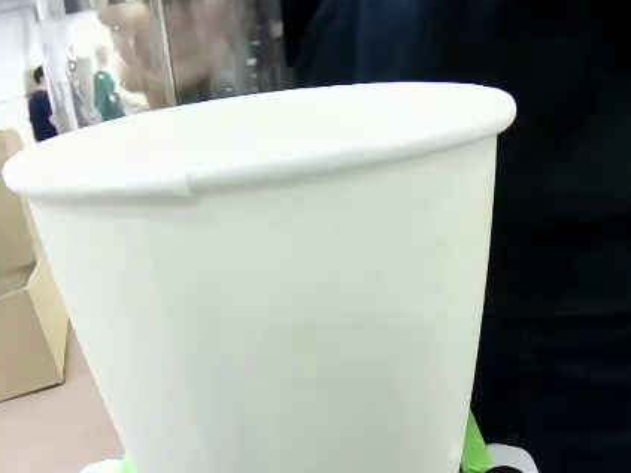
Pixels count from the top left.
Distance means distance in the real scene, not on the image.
| Euclidean distance the point at (282,382) to the point at (29,430) | 0.39 m |
| shallower of the point at (11,443) and the white paper cup near (276,334) | the white paper cup near (276,334) |
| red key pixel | not in the image |
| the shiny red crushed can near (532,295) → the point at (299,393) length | not in this picture |
